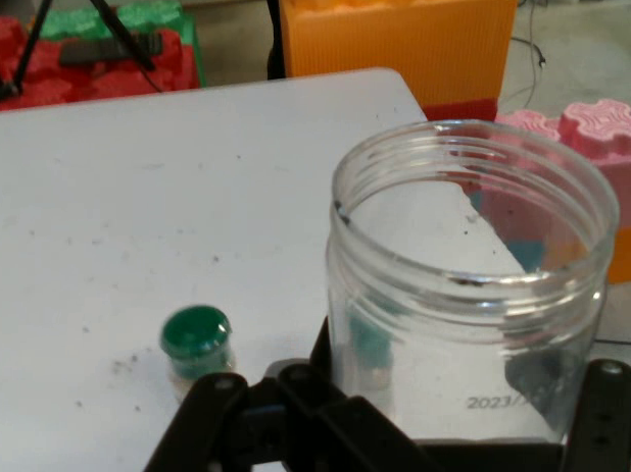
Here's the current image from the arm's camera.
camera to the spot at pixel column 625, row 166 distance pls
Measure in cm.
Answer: It's roughly 103.0 cm from the lens.
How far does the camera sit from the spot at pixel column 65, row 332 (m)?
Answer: It's about 0.459 m away.
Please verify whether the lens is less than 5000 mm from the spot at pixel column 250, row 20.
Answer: yep
